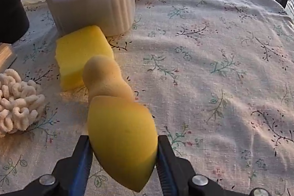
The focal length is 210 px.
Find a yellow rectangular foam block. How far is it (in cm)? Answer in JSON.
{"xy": [85, 52], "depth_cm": 21.6}
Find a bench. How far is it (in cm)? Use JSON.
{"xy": [225, 56], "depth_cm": 22.6}
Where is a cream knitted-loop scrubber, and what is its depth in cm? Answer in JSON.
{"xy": [11, 107], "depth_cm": 18.0}
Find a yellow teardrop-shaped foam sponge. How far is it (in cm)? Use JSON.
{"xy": [122, 141], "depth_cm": 9.9}
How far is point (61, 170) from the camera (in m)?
0.086
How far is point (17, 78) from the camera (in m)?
0.205
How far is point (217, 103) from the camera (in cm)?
18.8
